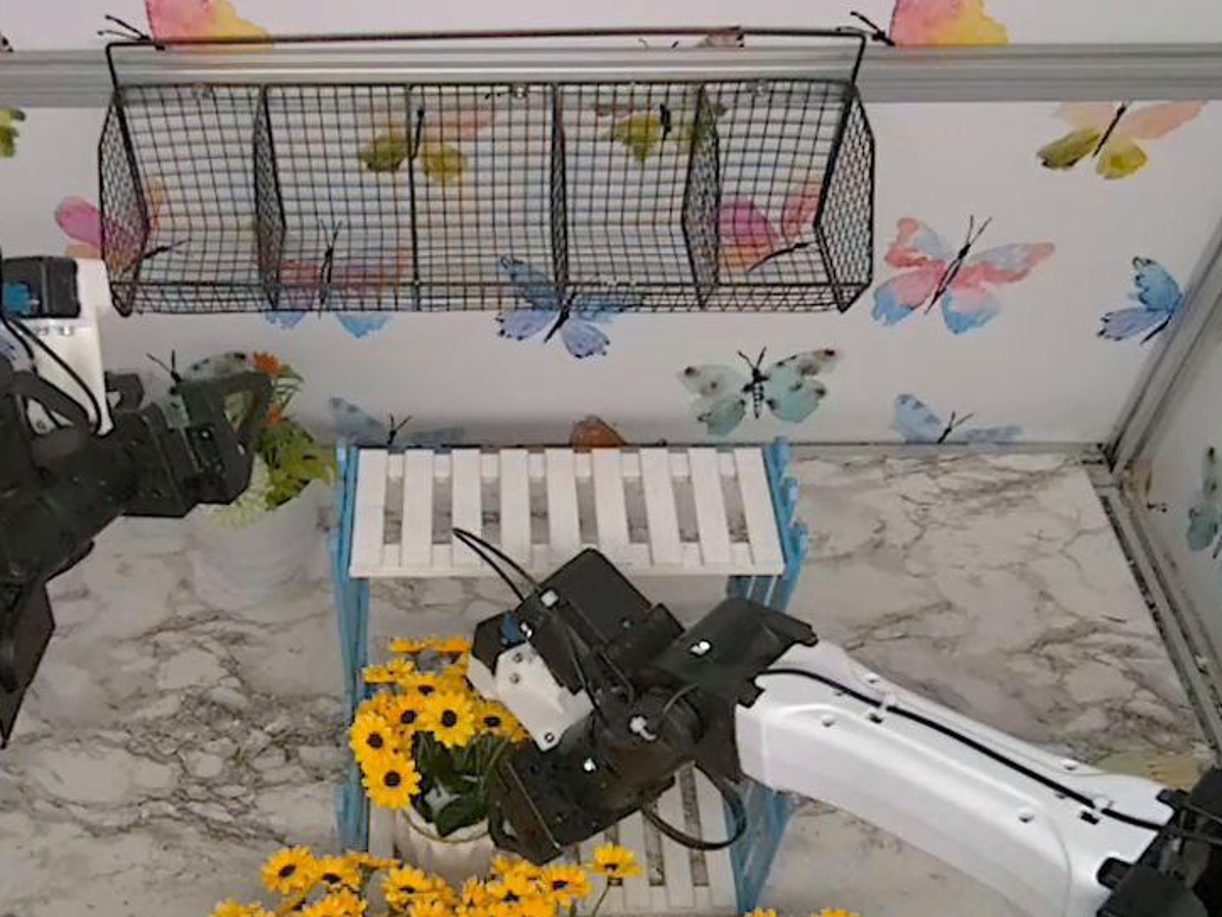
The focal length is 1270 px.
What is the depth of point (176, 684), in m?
1.07
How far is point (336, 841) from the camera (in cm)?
83.3
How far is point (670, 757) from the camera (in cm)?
63.1
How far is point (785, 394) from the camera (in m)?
1.23
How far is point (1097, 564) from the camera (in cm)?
115.5
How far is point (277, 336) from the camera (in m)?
1.17
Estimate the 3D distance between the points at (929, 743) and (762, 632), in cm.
10.6
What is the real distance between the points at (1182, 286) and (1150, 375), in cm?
9.4
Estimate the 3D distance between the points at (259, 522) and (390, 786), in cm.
28.0
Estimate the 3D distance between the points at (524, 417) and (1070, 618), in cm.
52.7
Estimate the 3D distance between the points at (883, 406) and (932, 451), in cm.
6.9
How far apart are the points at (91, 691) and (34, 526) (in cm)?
46.6
